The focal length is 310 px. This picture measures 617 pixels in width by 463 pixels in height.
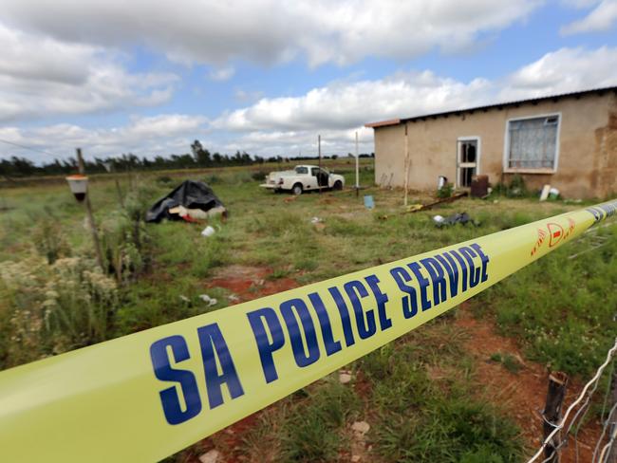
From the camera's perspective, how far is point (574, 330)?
281cm

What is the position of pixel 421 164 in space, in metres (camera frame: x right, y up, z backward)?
(5.51, 3.25, -15.27)

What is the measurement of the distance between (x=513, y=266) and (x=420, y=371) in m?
1.13

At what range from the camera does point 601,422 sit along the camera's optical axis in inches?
80.5

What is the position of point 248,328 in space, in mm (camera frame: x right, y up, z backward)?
(-167, -269, -869)

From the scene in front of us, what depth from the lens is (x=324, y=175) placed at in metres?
16.4

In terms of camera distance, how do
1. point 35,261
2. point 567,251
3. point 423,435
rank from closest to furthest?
point 423,435, point 35,261, point 567,251

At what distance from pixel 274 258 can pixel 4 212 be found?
11.2 ft

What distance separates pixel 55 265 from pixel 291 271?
112 inches

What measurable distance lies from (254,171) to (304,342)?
26.8 m

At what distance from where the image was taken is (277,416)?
84.7 inches

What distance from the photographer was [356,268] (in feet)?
15.4

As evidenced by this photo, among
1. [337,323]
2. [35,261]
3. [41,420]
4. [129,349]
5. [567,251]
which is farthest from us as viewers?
[567,251]

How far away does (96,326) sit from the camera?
2869 mm

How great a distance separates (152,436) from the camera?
0.71 m

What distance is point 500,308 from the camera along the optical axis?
330cm

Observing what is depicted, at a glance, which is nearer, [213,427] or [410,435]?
[213,427]

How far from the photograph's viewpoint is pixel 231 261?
549 centimetres

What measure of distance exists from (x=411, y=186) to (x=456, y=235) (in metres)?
10.6

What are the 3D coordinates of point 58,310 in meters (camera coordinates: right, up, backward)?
(-2.19, -0.69, -2.75)

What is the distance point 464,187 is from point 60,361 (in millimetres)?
15068

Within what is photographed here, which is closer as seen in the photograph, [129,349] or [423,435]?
[129,349]

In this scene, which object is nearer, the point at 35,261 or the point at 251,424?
the point at 251,424
